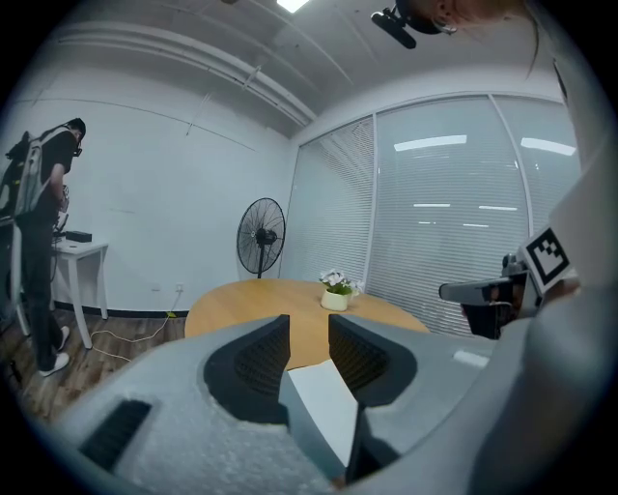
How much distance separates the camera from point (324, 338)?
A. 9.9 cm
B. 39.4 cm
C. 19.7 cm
B
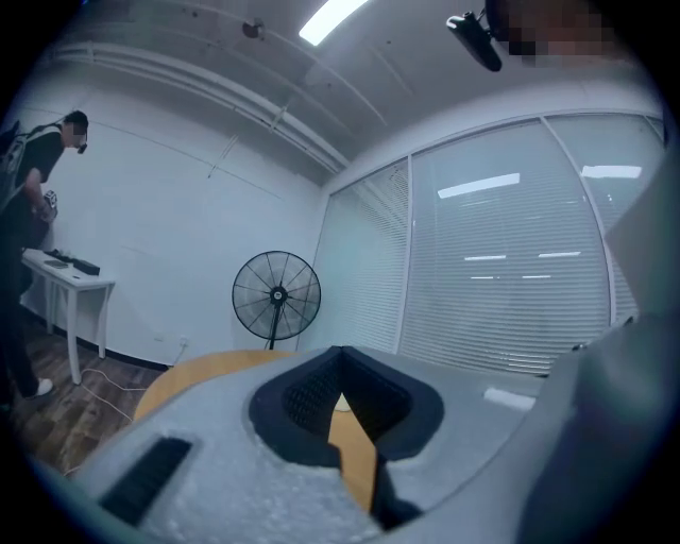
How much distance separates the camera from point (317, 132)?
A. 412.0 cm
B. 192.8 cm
B
